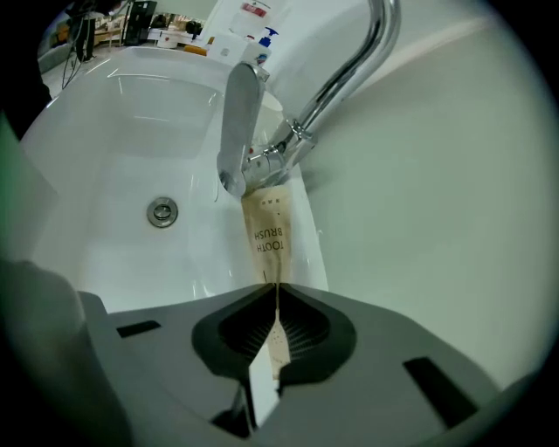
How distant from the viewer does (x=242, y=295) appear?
0.274 ft

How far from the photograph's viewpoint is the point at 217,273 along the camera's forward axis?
0.589 ft

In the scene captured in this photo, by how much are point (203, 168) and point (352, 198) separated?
1.149ft

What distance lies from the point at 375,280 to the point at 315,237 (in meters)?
0.200

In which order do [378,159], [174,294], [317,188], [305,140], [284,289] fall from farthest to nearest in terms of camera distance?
1. [317,188]
2. [378,159]
3. [174,294]
4. [305,140]
5. [284,289]

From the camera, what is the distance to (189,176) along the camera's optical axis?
0.880 feet

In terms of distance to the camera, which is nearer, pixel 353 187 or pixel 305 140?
pixel 305 140

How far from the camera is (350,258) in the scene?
29.2cm

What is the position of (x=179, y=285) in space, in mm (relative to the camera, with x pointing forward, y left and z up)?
(195, 185, -122)

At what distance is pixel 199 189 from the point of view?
0.244m

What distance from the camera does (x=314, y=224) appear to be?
0.195 metres

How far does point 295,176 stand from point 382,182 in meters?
0.198

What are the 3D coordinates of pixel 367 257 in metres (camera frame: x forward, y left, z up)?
(0.261, -0.200, -0.084)

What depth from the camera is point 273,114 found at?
17.8 cm

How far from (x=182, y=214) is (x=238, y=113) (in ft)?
0.836

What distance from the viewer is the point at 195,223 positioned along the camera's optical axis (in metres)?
0.231

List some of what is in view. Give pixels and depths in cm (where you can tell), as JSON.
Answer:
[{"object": "paper toothbrush packet", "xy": [264, 230]}, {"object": "faucet", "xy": [239, 127], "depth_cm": 7.4}]
